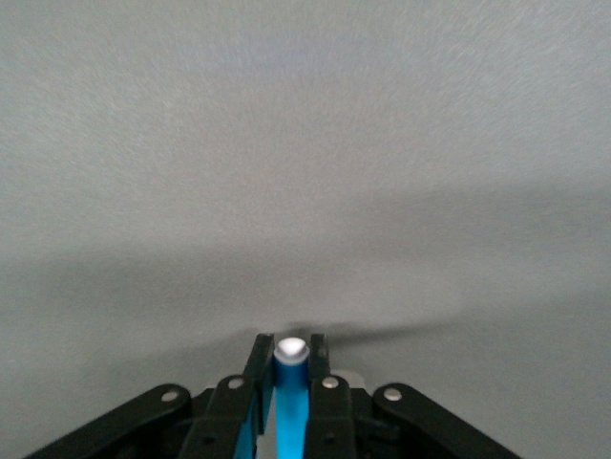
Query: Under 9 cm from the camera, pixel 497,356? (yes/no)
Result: No
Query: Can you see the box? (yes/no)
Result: No
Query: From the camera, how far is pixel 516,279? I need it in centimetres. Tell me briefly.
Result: Maybe 17 cm.
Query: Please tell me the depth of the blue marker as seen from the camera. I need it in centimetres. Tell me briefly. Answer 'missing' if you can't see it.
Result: Its depth is about 15 cm.
